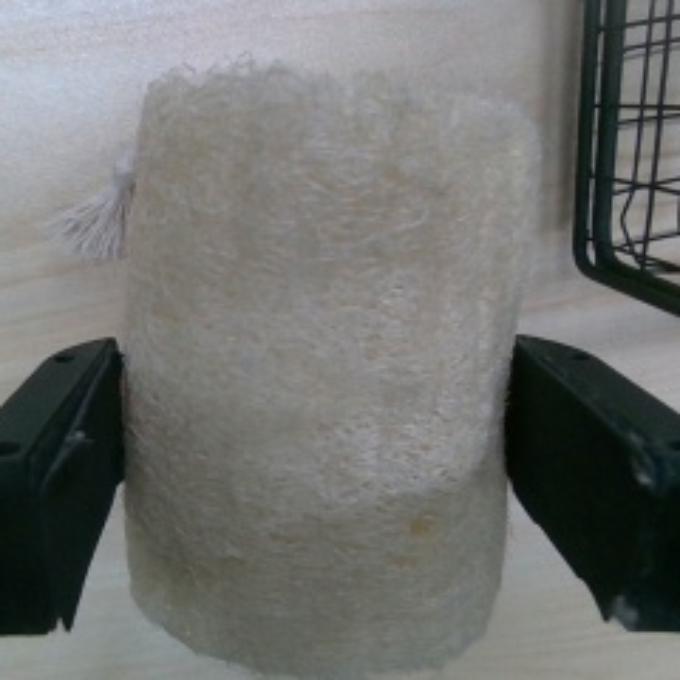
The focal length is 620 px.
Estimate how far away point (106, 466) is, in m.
0.09
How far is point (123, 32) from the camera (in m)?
0.11
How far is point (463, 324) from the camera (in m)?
0.08
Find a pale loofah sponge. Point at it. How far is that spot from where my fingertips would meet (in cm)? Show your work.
Where the fingertips would meet: pixel (307, 381), depth ≈ 11.4 cm
Pale loofah sponge: pixel (332, 213), depth ≈ 7.1 cm
Ahead = object depth − fingertip depth = 7.1 − 11.4 = -4.3 cm
Right of the fingertips ≈ -0.1 cm
Down from the fingertips ≈ -2.2 cm
Distance = √(ahead² + right² + down²) = √((-4.3)² + (-0.1)² + (-2.2)²) = 4.8 cm
